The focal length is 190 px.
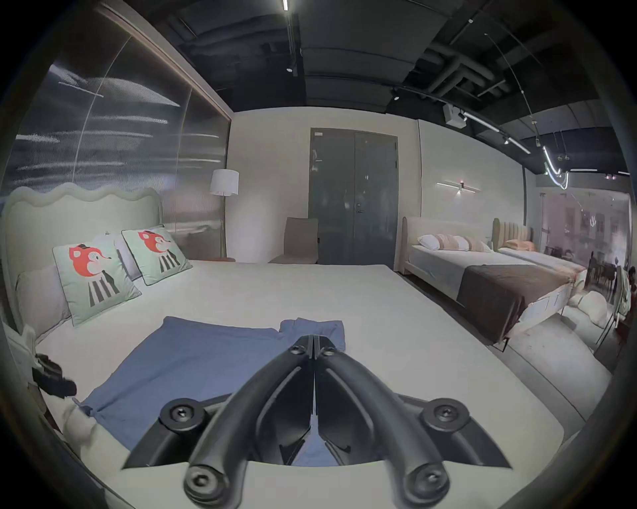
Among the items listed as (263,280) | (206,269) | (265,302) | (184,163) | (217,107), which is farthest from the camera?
(217,107)

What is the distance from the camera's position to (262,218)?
109.93 inches

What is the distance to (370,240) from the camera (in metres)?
2.958

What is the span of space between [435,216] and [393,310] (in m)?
2.912

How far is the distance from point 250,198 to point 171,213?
1359 mm

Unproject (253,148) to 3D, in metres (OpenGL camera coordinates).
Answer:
(-1.043, 1.718, -2.602)

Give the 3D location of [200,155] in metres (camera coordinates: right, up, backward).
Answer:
(-1.534, 1.296, -1.917)

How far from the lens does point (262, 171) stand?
8.778ft

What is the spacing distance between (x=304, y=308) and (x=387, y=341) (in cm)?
33.6

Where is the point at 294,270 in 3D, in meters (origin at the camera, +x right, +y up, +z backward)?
(-0.151, -0.099, -1.205)

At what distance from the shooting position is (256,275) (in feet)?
3.529

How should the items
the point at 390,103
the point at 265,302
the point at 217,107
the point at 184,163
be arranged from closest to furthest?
1. the point at 265,302
2. the point at 184,163
3. the point at 217,107
4. the point at 390,103

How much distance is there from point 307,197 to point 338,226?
66.7 centimetres

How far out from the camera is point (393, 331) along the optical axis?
0.542 meters

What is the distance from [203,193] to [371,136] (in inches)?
106.00

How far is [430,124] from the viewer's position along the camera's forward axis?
8.251 ft

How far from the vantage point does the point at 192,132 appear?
1628 mm

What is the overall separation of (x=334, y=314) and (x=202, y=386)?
1.602 feet

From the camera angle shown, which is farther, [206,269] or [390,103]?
[390,103]

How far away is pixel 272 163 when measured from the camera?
266.2cm

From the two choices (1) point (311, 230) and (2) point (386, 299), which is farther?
(1) point (311, 230)

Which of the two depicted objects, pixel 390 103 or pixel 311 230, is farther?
pixel 390 103

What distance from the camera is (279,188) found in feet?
8.977
